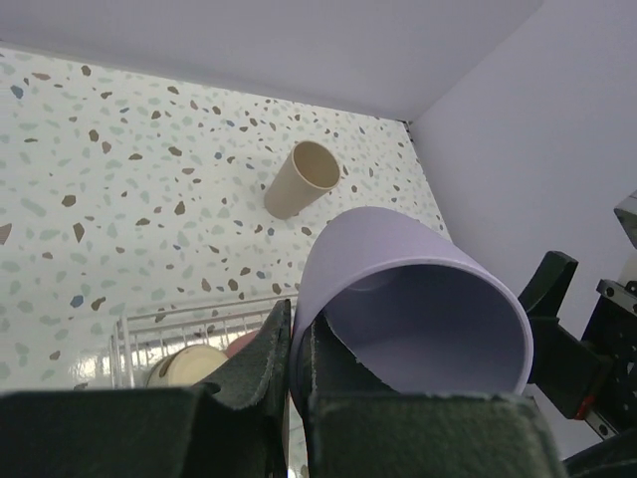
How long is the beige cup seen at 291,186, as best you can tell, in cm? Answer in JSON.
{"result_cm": 13.5}

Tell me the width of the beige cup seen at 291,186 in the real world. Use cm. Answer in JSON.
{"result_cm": 7.6}

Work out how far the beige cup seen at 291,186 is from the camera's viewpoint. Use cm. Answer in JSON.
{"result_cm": 58.6}

